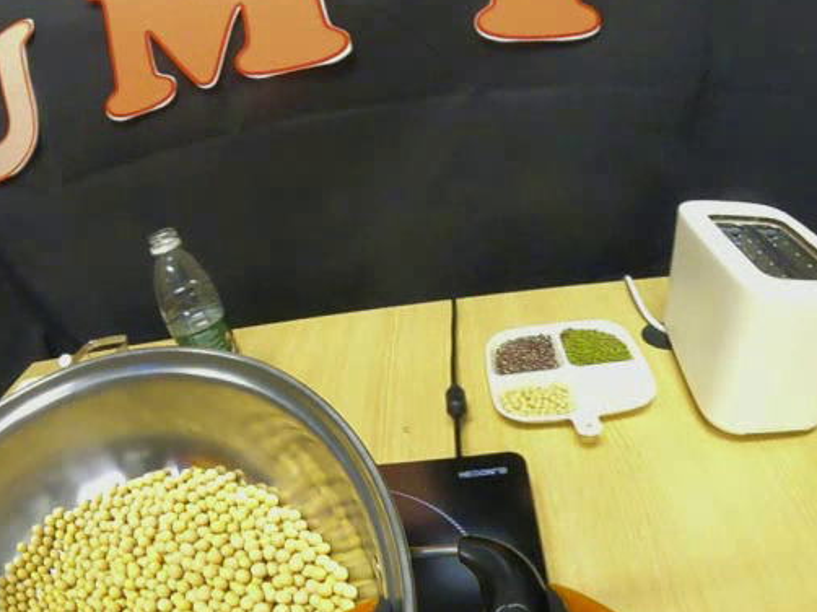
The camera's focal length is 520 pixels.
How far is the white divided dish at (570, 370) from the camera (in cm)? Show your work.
True size ≈ 15.0 cm
Edge pixels: (490, 390), (650, 370)
Size in the image = √((650 - 490)² + (390 - 370)²) = 161 px
Distance = focal length × true size / size in the image = 520 × 15.0 / 161 = 48.4 cm
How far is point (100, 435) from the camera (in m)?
0.221
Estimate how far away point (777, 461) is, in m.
0.345
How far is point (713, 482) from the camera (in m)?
0.344
